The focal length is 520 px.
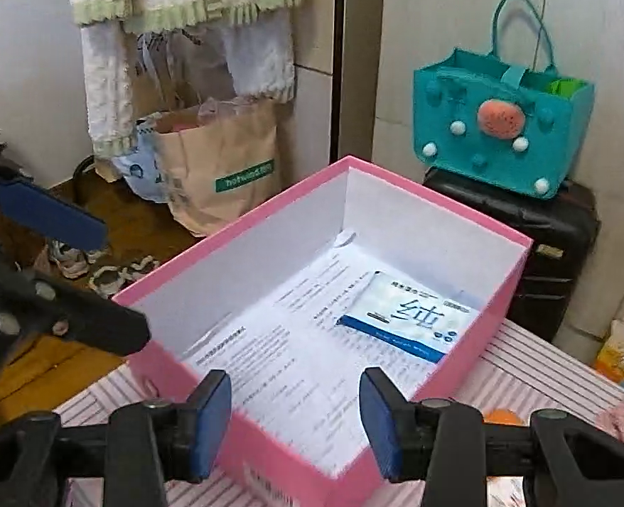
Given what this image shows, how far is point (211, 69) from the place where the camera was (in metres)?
1.565

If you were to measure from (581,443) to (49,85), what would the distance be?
5.880 ft

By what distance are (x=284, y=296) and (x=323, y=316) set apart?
0.148ft

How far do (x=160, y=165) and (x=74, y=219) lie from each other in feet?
3.949

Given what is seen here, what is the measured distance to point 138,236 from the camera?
5.438 feet

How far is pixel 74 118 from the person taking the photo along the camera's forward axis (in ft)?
5.409

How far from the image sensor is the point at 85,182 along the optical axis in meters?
1.795

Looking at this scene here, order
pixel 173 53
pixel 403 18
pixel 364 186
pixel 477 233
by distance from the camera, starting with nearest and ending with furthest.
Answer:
pixel 477 233
pixel 364 186
pixel 403 18
pixel 173 53

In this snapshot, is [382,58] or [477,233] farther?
[382,58]

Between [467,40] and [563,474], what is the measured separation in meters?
1.101

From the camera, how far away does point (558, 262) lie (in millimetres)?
923

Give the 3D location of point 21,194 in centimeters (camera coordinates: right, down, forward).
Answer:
(-11.9, -2.5, 19.4)

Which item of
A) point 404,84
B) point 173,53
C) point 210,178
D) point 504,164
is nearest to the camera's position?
point 504,164

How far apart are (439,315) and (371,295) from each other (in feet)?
0.227

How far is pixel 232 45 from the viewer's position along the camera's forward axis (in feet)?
4.410

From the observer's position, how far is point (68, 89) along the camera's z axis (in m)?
1.575

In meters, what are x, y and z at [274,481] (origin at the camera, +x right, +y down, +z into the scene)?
(-0.022, 0.141, 0.306)

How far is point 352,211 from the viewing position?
56.0 cm

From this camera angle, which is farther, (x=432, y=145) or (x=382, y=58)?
(x=382, y=58)

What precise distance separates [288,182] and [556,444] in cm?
163.0

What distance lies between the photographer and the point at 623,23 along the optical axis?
2.659 feet

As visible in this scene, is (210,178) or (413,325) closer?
(413,325)

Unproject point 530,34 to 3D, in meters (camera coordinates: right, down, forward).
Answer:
(0.439, -0.438, 0.931)
